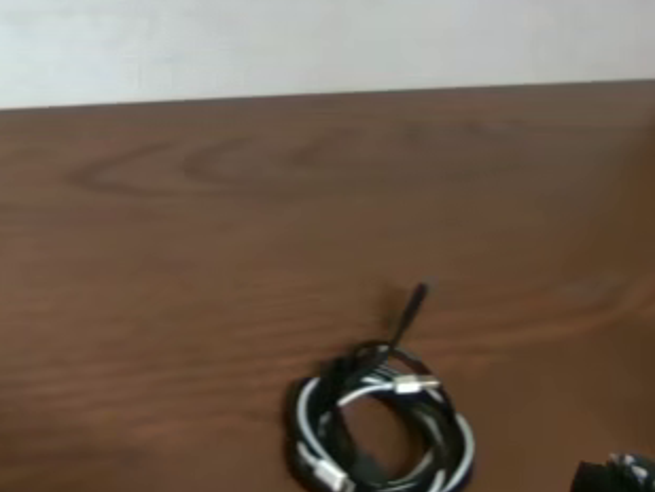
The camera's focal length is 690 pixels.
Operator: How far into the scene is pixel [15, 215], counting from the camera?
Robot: Approx. 18.5 inches.
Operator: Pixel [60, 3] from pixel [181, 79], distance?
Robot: Approx. 5.2 inches.
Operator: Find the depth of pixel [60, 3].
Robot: Approx. 20.6 inches.
